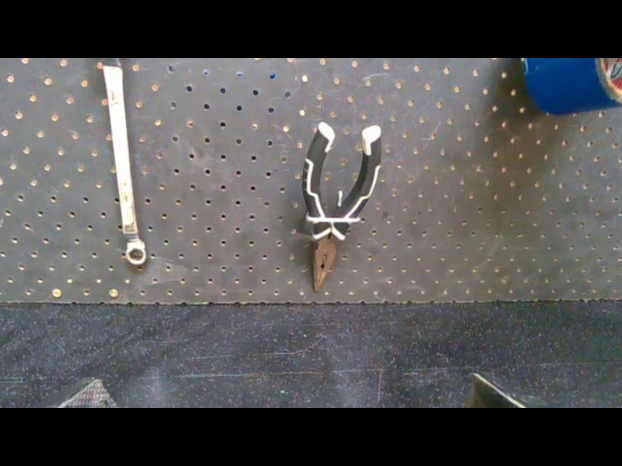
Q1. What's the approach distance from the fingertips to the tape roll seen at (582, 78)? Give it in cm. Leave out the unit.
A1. 24.0

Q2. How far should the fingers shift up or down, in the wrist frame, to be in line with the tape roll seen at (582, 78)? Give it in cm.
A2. 7.4 up

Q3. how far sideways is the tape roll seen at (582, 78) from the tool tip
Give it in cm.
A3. 20.5 to the right

